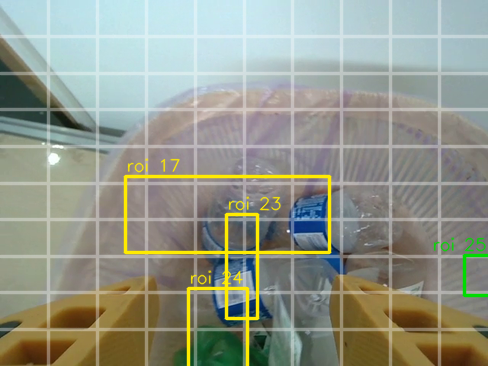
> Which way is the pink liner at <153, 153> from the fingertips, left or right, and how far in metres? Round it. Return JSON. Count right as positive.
{"right_m": -0.07}
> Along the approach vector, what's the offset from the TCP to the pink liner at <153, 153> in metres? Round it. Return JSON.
{"result_m": 0.14}
